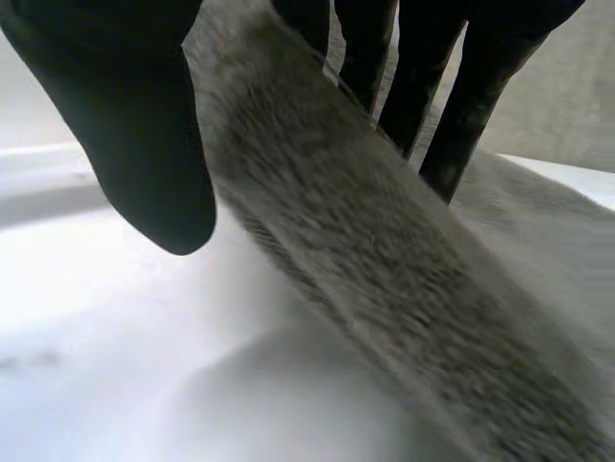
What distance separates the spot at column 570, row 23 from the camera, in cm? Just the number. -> 52.5
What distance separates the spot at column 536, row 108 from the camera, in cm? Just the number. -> 57.9
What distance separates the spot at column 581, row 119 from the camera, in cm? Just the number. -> 54.3
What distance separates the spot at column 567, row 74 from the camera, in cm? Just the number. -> 54.1
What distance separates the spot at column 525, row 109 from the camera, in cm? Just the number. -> 58.9
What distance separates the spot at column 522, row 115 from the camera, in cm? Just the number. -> 59.5
